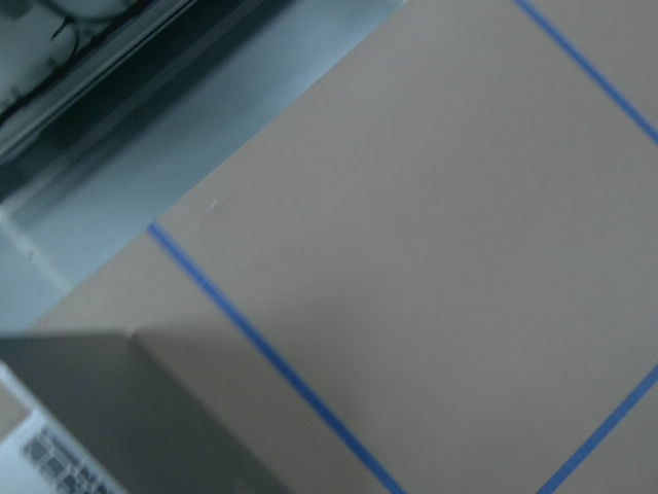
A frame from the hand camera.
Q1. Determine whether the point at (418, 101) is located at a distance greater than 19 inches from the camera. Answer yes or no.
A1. No

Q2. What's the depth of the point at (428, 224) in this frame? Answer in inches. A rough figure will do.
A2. 15

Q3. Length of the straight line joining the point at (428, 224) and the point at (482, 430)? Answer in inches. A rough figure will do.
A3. 7

